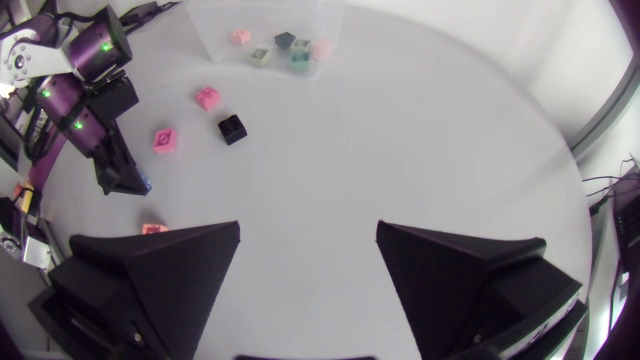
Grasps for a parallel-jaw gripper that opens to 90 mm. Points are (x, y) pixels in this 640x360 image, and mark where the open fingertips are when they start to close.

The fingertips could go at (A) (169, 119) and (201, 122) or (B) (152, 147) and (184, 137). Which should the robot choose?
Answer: B

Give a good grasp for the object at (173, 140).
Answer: [[153, 159], [180, 127]]

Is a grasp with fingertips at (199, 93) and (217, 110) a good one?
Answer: Yes

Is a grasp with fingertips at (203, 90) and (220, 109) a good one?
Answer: Yes

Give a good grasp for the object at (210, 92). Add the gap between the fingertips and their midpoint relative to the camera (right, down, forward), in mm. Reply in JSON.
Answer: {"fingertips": [[195, 111], [219, 89]], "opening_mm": 58, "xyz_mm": [-175, -116, 343]}

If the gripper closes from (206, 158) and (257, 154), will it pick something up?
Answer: No

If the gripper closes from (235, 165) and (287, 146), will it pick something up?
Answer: No

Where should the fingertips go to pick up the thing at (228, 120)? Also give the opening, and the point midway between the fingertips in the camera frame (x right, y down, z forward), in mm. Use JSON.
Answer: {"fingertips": [[217, 140], [249, 123]], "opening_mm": 53, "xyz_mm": [-111, -52, 310]}

